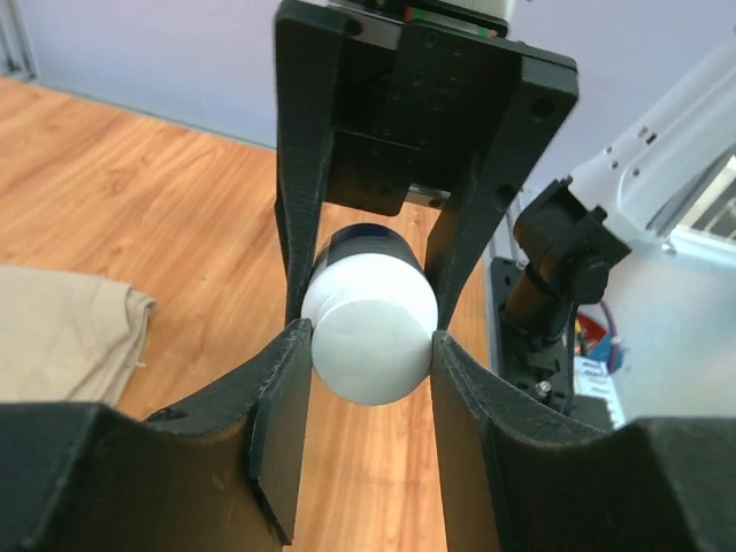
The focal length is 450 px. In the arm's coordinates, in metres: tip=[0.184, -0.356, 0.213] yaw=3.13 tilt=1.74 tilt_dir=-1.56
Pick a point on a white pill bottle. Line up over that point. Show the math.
White pill bottle: pixel (369, 304)
Spot straight below the gripper: (372, 335)
Gap right in the picture ≈ -0.004 m
Gap up in the picture ≈ -0.004 m
Picture right, in the arm's axes = (cos(yaw), sin(yaw)) = (cos(3.13), sin(3.13)) = (-1.000, 0.012)
Picture up, in the arm's axes = (-sin(yaw), cos(yaw)) = (-0.012, -1.000)
Move = gap right × picture right + gap up × picture up = -0.004 × (-1.000, 0.012) + (-0.004) × (-0.012, -1.000) = (0.004, 0.004) m
New position = tip + move = (0.184, -0.356) + (0.004, 0.004) = (0.188, -0.352) m
Length of the move = √(0.004² + 0.004²) = 0.006 m
Already lined up (within 0.02 m)? 0.006 < 0.02, so yes
